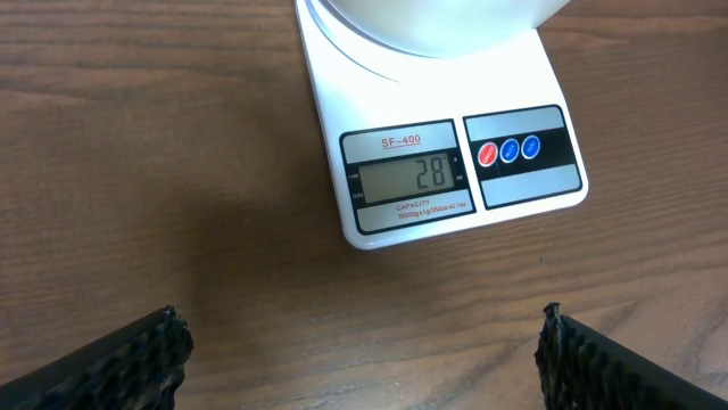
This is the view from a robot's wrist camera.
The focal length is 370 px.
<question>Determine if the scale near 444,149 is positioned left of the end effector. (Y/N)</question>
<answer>N</answer>
